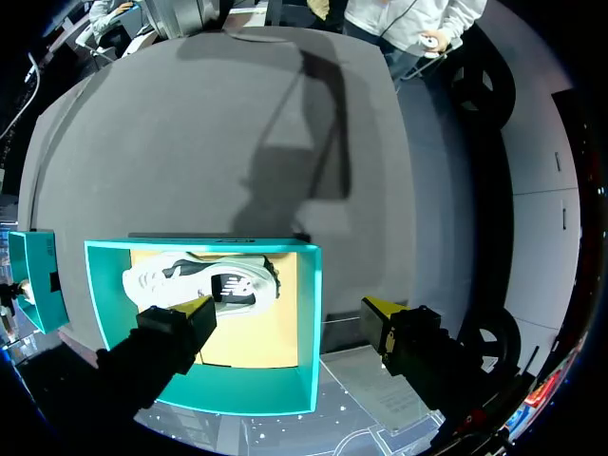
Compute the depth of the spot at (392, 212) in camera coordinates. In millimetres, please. 410 millimetres from the camera.
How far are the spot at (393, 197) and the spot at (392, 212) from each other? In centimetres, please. About 3.5 centimetres, straight-line.
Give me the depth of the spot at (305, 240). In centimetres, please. Estimated at 37.9 centimetres.
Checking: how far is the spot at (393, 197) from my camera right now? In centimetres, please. I'd estimate 41.1 centimetres.
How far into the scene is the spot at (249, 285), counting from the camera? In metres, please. The spot at (249, 285) sits about 0.310 metres away.
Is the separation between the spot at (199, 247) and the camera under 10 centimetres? no
